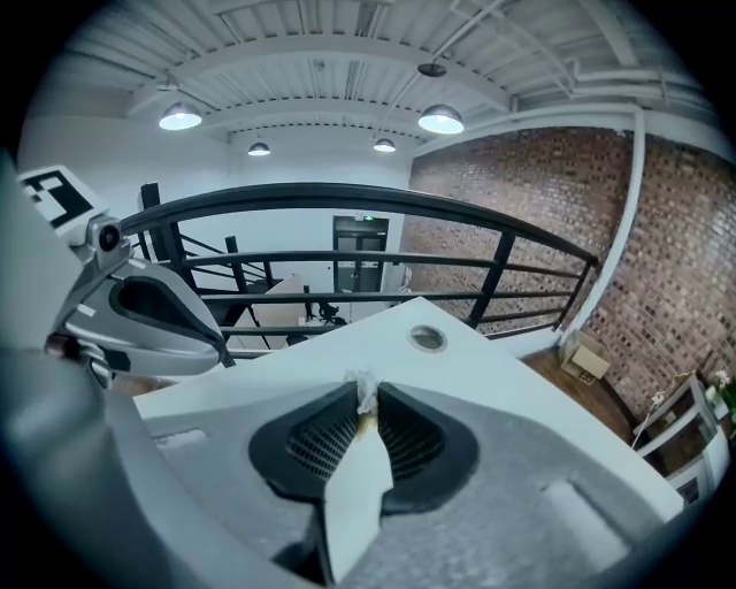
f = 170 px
(1) In terms of distance from the camera, does pixel (275, 174) exceed pixel (368, 247)? Yes or no?
Solution: No
(2) between pixel (401, 314) and pixel (223, 216) which is further from camera
Solution: pixel (223, 216)
(3) quick check: pixel (280, 157) or pixel (389, 155) closer to cam?
Solution: pixel (280, 157)
(4) Quick one: depth of pixel (383, 183), in m? Just the number.
Solution: 4.9
(5) If you measured straight from pixel (368, 247) to pixel (389, 155) with a ruler, what would you get, in m? Just the number.
Solution: 3.1
